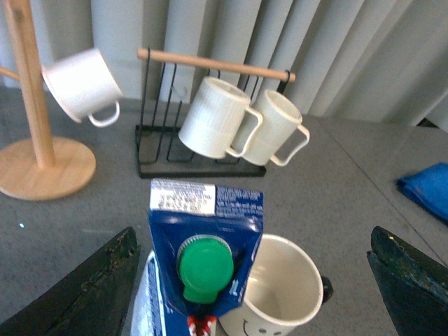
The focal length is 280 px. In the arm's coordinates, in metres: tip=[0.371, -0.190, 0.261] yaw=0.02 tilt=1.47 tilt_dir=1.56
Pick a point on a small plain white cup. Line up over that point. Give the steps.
Small plain white cup: at (80, 83)
Spot straight below the gripper: (199, 327)
Error right in the image: about -0.159 m
Error up in the image: about 0.246 m
Image right, in the arm's axes = (cos(yaw), sin(yaw)) = (cos(0.02), sin(0.02)) = (1.000, 0.020)
Image up, in the arm's axes = (-sin(yaw), cos(yaw)) = (-0.020, 1.000)
Move = error right * image right + error up * image up = -0.159 * (1.000, 0.020) + 0.246 * (-0.020, 1.000) = (-0.164, 0.243) m
Target = tip + move = (0.371, -0.190) + (-0.164, 0.243) = (0.207, 0.053) m
Length of the move = sqrt((-0.164)^2 + 0.243^2) = 0.293 m
Lined up before the move (within 0.02 m)? 0.293 >= 0.02, so no
